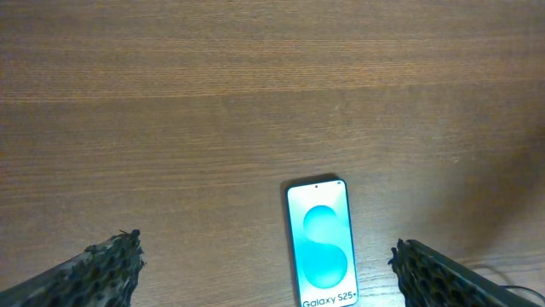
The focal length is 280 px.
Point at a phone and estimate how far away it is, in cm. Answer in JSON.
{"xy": [318, 211], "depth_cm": 32.9}
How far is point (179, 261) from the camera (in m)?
0.312
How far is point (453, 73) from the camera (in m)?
0.370
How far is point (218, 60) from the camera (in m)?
0.317
